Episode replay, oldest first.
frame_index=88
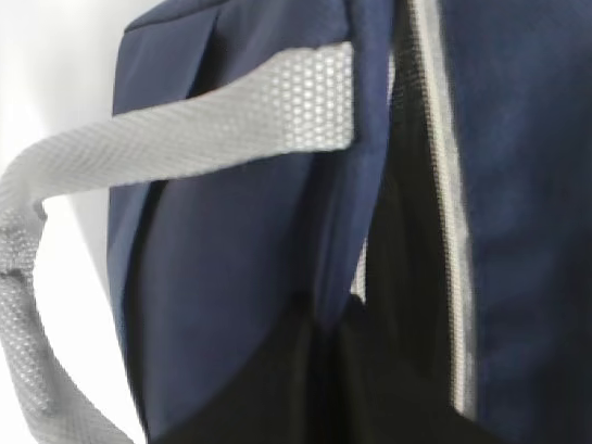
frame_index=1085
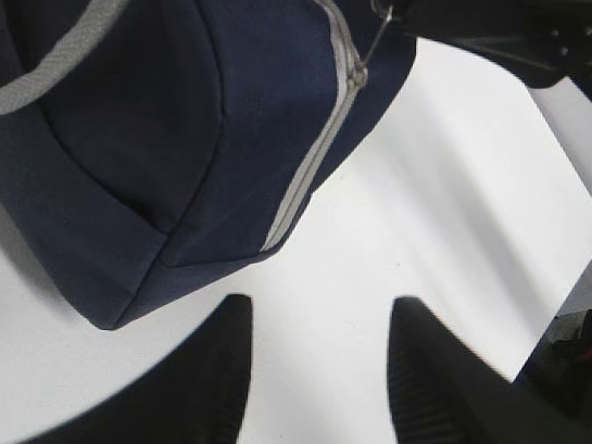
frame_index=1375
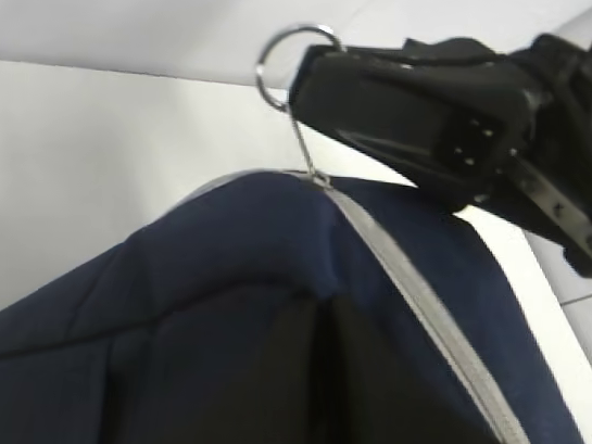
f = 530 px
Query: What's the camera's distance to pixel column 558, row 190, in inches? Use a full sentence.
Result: The camera sees pixel column 558, row 190 at a depth of 6.8 inches.
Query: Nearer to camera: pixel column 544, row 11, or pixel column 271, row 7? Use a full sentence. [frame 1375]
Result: Of pixel column 544, row 11 and pixel column 271, row 7, nearest the camera position is pixel column 271, row 7.
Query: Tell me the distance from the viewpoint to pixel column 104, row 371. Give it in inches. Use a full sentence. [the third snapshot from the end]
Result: In camera coordinates, pixel column 104, row 371 has a depth of 11.4 inches.
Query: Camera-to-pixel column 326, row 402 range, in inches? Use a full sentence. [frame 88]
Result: The image puts pixel column 326, row 402 at a depth of 4.0 inches.
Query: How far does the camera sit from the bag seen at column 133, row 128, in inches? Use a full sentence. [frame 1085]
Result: The estimated depth of the bag seen at column 133, row 128 from the camera is 8.0 inches.
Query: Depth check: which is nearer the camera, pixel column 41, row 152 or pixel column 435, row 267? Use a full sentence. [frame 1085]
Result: In the comparison between pixel column 41, row 152 and pixel column 435, row 267, the closer to the camera is pixel column 41, row 152.
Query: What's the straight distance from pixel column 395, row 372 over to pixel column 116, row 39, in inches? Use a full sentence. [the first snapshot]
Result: Taking depth into account, pixel column 395, row 372 and pixel column 116, row 39 are 10.1 inches apart.
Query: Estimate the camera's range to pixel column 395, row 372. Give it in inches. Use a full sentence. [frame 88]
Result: Relative to the camera, pixel column 395, row 372 sits at a depth of 3.3 inches.
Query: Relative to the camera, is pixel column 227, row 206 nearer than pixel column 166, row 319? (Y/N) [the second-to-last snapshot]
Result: Y
